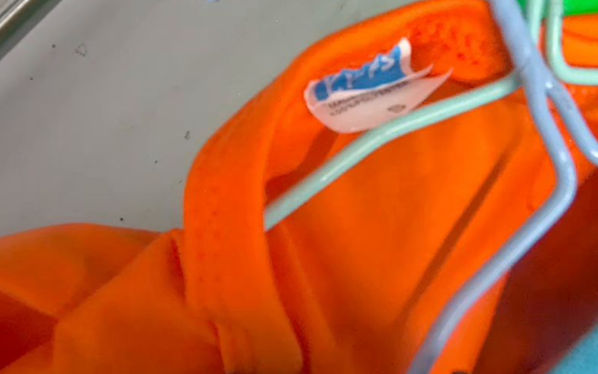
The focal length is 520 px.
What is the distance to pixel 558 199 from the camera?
104 mm

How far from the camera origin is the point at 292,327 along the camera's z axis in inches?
3.76

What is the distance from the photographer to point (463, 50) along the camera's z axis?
0.103 m

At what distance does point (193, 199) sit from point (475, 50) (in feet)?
0.203

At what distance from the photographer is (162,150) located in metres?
0.205

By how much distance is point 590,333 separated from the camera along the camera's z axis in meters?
0.120

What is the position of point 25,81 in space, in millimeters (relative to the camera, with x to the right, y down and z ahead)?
(-103, -39, 207)

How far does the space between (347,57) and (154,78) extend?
0.124m

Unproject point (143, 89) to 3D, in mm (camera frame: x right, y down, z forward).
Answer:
(-59, -36, 205)

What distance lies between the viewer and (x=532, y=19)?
3.92 inches

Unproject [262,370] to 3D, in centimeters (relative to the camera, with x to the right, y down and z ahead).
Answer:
(-0.6, 2.8, 9.4)

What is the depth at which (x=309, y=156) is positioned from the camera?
4.04 inches

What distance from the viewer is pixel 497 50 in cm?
10.2

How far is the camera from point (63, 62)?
0.677ft

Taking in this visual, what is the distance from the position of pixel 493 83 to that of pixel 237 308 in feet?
0.213
